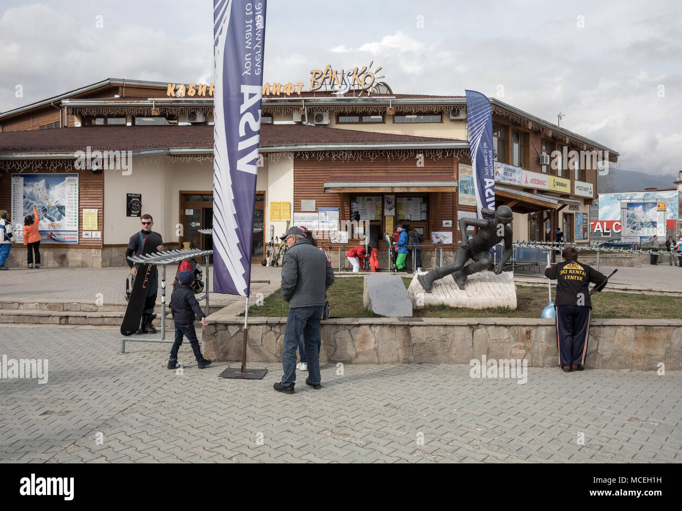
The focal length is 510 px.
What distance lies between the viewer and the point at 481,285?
9017 millimetres

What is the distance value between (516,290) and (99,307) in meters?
8.60

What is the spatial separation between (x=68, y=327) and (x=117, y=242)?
9.51m

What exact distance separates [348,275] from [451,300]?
5.94m

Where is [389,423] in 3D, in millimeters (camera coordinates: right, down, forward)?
(453, 1563, 4770)

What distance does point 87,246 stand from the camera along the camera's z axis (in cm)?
1787

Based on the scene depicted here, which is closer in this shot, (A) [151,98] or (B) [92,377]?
(B) [92,377]

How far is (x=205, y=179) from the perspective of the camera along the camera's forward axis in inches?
795

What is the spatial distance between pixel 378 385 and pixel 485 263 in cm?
376

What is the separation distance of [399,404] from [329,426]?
3.20 feet

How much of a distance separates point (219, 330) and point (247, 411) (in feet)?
7.52

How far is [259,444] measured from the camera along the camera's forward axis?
4.18 meters

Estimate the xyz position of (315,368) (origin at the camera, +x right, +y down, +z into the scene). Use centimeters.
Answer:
(-29, 130, 588)

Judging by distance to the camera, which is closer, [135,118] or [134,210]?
[134,210]

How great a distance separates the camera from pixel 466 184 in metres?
19.2

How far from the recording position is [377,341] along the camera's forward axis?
713 cm

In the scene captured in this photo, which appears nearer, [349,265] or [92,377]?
[92,377]

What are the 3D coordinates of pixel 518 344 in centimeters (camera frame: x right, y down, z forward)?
(246, 124, 710)

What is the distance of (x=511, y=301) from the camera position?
8689 millimetres

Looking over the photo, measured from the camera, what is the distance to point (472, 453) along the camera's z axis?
4.07 m

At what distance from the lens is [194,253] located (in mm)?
7663
